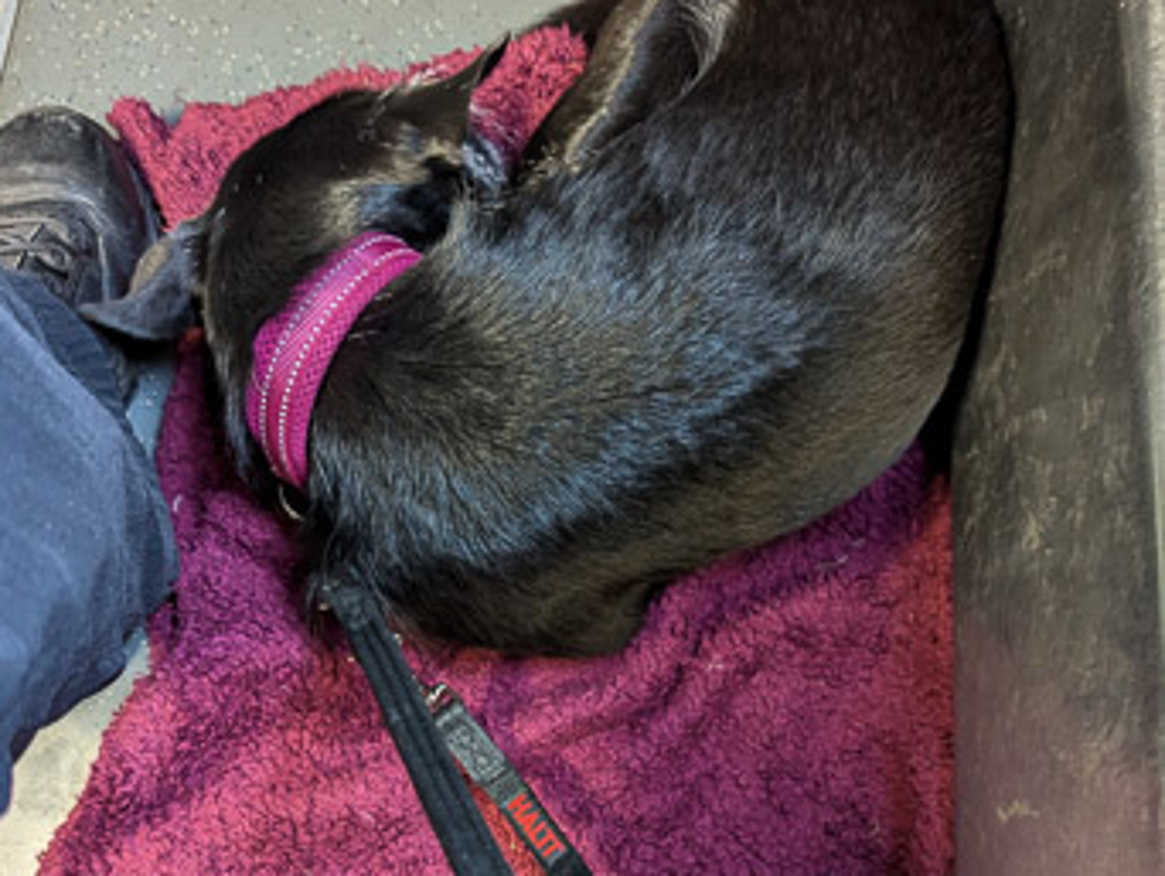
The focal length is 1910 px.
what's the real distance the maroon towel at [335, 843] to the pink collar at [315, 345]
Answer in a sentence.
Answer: It comes to 0.297 m.
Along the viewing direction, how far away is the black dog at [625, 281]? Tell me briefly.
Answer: 1.018 m.
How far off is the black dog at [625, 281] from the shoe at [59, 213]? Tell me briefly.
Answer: Looks like 0.390 m.
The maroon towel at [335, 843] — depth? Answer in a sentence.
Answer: The maroon towel at [335, 843] sits about 1.138 m away.
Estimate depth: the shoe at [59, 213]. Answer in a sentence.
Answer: That's 1.192 m.
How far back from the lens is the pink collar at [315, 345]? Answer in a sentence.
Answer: It's 1.047 m away.
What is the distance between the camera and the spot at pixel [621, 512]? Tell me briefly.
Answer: Roughly 1.028 m from the viewpoint.
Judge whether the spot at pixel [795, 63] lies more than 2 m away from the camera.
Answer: No.
